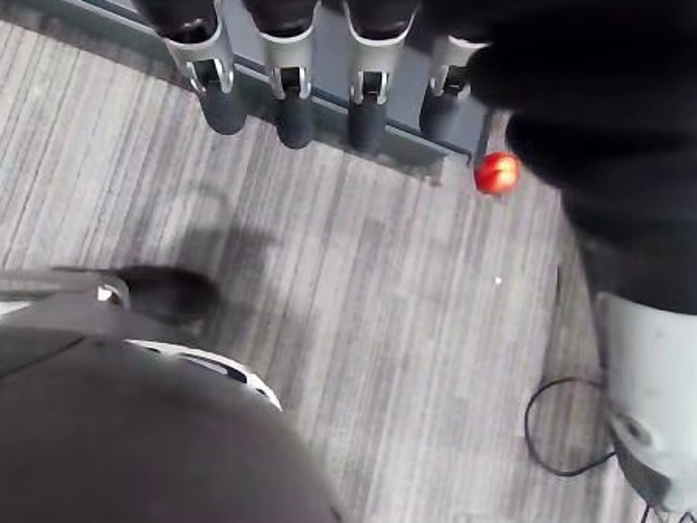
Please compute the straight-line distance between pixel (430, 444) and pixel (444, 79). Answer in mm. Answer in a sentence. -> I'd say 619 mm.
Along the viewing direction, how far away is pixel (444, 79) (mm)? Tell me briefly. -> Roughly 134 mm from the viewpoint.
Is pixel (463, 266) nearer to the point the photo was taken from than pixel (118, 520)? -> Nope.
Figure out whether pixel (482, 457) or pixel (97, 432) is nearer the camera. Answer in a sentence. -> Pixel (97, 432) is nearer.
